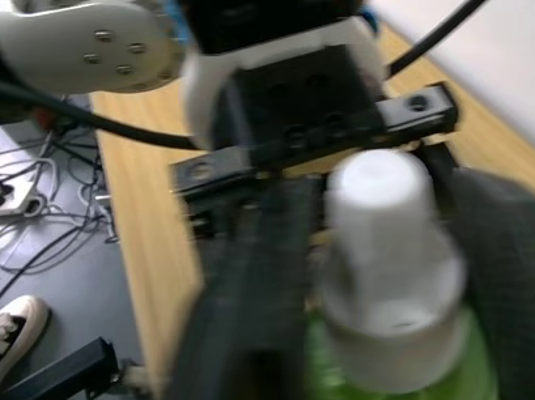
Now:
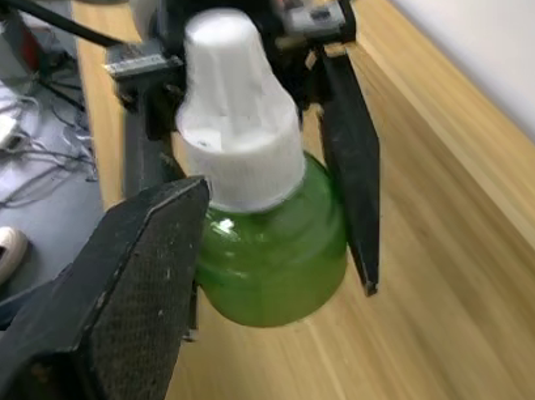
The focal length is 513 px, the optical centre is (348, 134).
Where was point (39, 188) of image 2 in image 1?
[58, 253]
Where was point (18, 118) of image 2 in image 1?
[35, 180]
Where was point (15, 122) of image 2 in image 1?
[31, 185]
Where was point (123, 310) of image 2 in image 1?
on the gripper
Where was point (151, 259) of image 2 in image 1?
on the gripper
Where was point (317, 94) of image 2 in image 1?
hidden
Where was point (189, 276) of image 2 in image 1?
on the gripper
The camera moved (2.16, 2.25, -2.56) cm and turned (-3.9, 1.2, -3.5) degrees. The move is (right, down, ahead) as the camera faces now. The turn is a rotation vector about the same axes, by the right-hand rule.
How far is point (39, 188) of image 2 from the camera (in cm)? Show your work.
Match in image 1: (58, 253)
Lens distortion: small
With the camera's turn undone = (58, 253) rotated by (3.9, -1.2, 3.5) degrees = (42, 200)
Parallax in y = 200 - 188 = 12 px
Pixels from centre = 200 - 134 = 66 px
Depth = (focal length * move down - pixels from centre * move ahead) / parallax = (513 * 2.25 - 66 * (-2.56)) / 12 = (1154.25 - (-168.96)) / 12 = 1323.21 / 12 = 110.3 cm
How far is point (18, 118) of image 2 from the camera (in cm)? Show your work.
Match in image 1: (35, 180)
Lens distortion: too large to triangulate
Depth by eye ~ 125.1 cm
